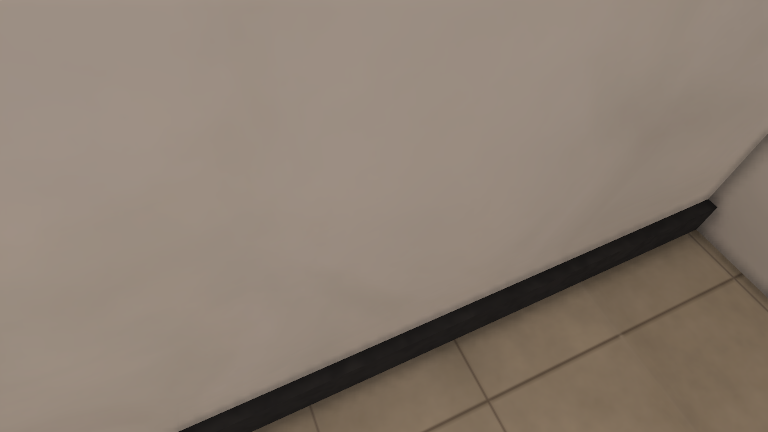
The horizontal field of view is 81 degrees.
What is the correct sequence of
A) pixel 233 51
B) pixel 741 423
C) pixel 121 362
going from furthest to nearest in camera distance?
pixel 741 423 > pixel 121 362 > pixel 233 51

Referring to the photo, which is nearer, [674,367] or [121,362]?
[121,362]

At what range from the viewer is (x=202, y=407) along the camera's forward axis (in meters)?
0.824

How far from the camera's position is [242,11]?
12.68 inches

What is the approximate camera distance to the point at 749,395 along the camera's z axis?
971 mm

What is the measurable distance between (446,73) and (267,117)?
7.17 inches

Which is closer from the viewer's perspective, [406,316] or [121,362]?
[121,362]

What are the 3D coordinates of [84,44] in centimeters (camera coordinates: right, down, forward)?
(-19.8, -11.3, 29.6)

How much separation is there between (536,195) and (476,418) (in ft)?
1.699

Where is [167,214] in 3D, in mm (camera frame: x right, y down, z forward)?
(-211, -1, 437)

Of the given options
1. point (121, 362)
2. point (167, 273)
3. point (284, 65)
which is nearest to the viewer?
point (284, 65)

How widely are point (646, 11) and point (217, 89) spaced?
0.470 meters

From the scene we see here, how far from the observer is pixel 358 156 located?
0.488 meters

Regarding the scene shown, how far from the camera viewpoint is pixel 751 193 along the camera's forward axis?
1.050 metres

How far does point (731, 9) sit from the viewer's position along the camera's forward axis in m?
0.569

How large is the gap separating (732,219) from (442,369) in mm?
815

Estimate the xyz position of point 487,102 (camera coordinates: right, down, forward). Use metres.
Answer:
(0.117, -0.129, 0.509)

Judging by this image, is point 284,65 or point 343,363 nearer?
point 284,65

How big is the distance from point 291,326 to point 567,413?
2.091 feet

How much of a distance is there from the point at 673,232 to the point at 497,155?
0.815 meters

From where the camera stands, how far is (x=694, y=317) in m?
1.077

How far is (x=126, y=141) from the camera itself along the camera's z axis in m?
0.361

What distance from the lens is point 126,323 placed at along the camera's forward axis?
54.1 cm
